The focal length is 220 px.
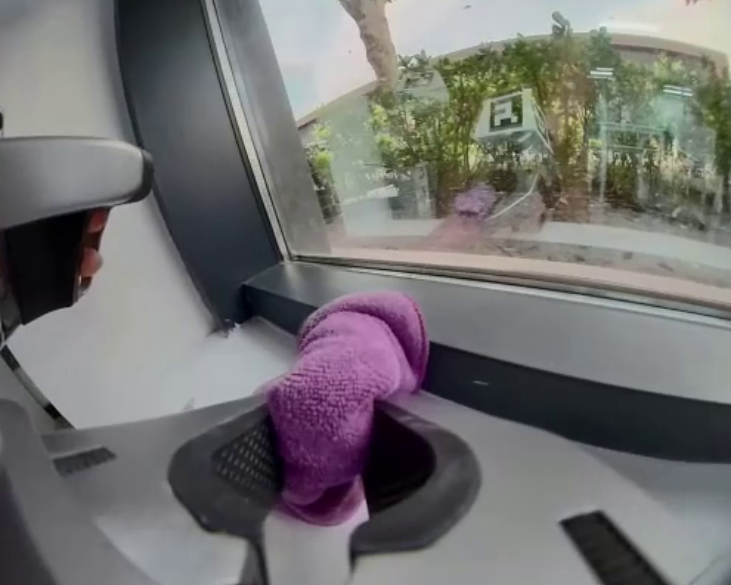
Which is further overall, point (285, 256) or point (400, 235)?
point (285, 256)

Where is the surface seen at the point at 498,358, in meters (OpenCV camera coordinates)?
(0.068, 0.034, 0.107)

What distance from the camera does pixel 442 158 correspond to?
0.516ft

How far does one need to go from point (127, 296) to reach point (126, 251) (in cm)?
5.2

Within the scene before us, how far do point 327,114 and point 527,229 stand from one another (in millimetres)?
207

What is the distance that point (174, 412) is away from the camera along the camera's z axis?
16.2 cm

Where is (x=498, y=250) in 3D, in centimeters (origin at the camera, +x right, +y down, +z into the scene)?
(10.6, -3.1, 16.7)

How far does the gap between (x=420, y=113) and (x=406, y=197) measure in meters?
0.071

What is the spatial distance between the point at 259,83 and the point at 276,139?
0.080 meters

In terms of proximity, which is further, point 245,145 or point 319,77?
point 245,145

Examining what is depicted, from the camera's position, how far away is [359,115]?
16.7 cm

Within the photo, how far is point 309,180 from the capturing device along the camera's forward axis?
0.777 feet

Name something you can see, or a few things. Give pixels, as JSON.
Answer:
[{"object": "purple cloth", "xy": [353, 375]}]

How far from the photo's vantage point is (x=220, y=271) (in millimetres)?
225

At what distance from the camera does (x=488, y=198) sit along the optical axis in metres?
0.154

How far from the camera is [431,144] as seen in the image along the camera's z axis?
6.07 inches

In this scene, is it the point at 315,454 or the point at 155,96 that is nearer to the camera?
the point at 315,454

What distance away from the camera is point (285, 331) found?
0.242 meters
